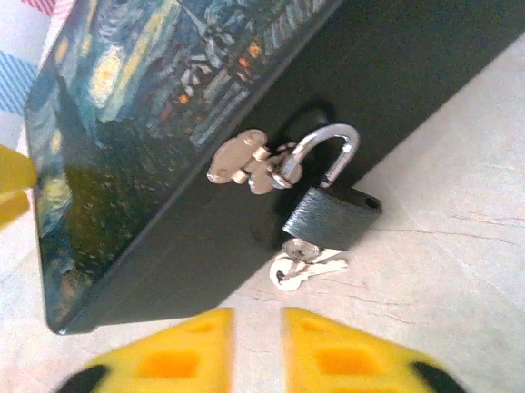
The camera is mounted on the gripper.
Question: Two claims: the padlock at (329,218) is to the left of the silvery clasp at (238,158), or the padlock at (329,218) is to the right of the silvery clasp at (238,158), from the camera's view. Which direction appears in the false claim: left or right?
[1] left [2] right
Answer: 1

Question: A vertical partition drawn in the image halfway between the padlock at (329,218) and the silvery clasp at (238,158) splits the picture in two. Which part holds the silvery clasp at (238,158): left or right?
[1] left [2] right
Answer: 1

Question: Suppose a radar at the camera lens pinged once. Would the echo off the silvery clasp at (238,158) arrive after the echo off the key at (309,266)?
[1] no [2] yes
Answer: 1

